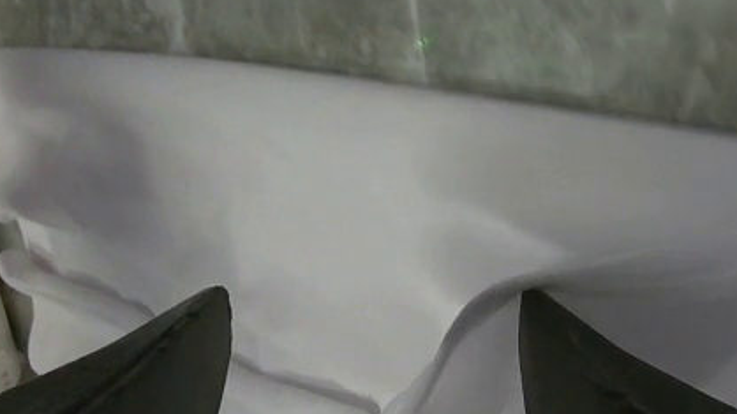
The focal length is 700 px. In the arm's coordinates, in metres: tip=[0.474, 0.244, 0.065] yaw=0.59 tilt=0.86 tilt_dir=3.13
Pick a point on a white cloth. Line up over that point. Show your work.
White cloth: pixel (372, 221)
Spot straight below the gripper: (484, 243)
Offset right in the image: about -0.043 m
Offset up in the image: about -0.009 m, after correcting for the viewing angle (in raw pixels, the point is above the landing spot)
Image right, in the arm's axes = (cos(yaw), sin(yaw)) = (cos(0.59), sin(0.59)) = (0.831, 0.556)
Image up, in the arm's axes = (-sin(yaw), cos(yaw)) = (-0.556, 0.831)
Move = offset right * image right + offset up * image up = -0.043 * (0.831, 0.556) + (-0.009) * (-0.556, 0.831) = (-0.031, -0.031) m
Target = tip + move = (0.474, 0.244) + (-0.031, -0.031) = (0.443, 0.213) m
Length of the move = sqrt((-0.031)^2 + (-0.031)^2) = 0.044 m
Lined up to begin with (within 0.02 m)? 0.044 >= 0.02, so no
